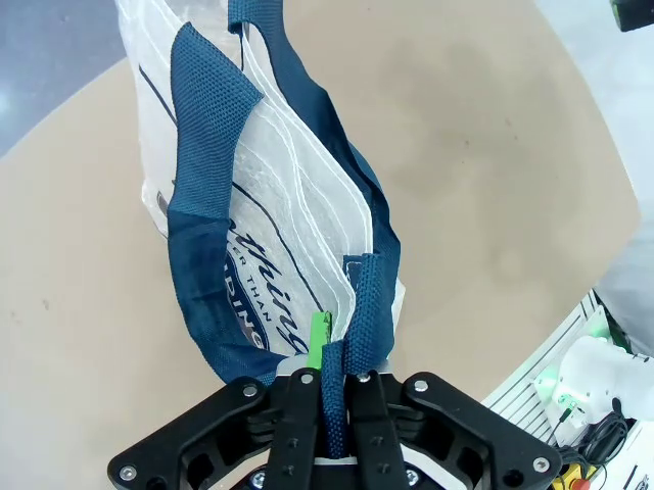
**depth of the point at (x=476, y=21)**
421mm.

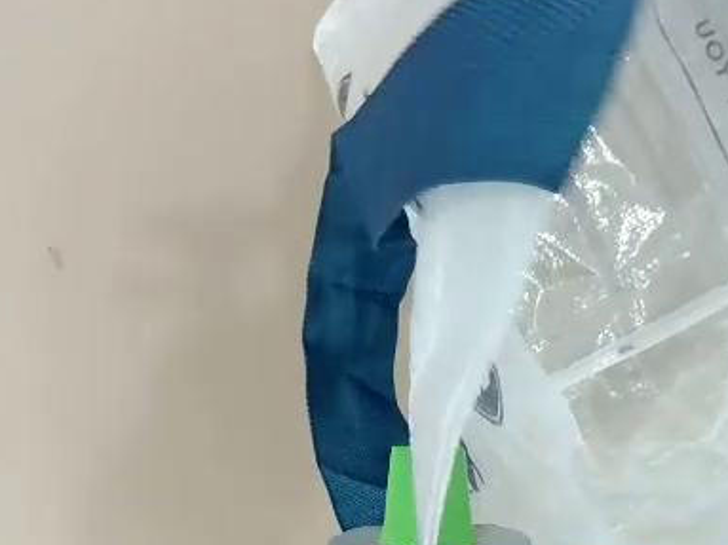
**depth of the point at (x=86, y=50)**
361mm.

